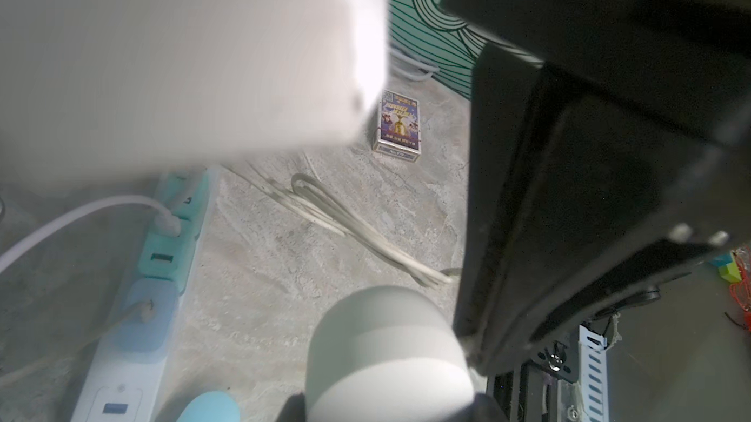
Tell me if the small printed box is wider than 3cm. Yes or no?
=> Yes.
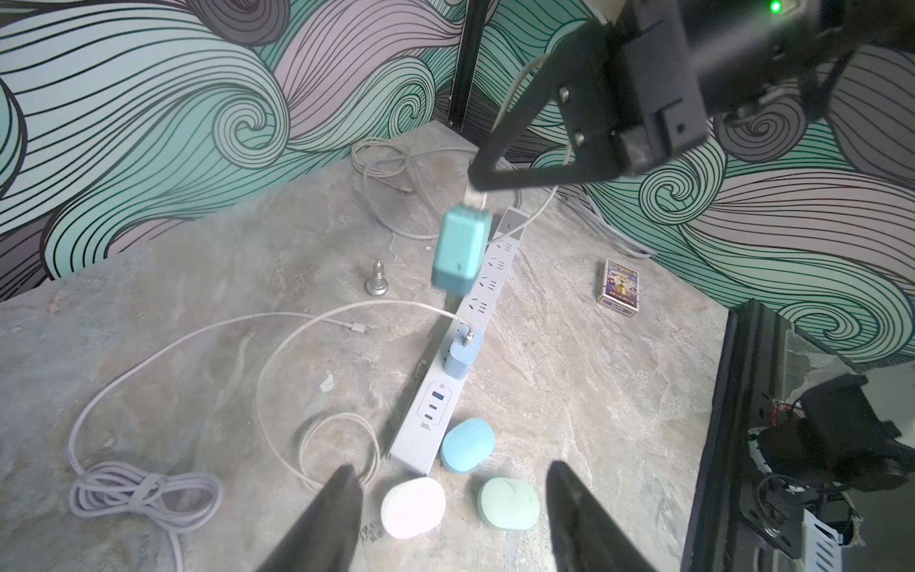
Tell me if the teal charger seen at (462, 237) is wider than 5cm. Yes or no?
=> No.
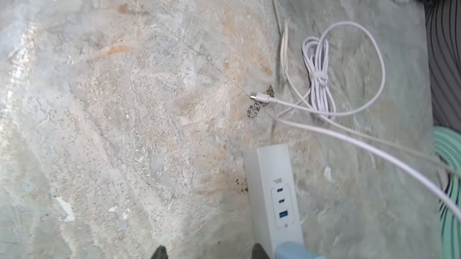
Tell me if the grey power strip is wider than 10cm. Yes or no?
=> No.
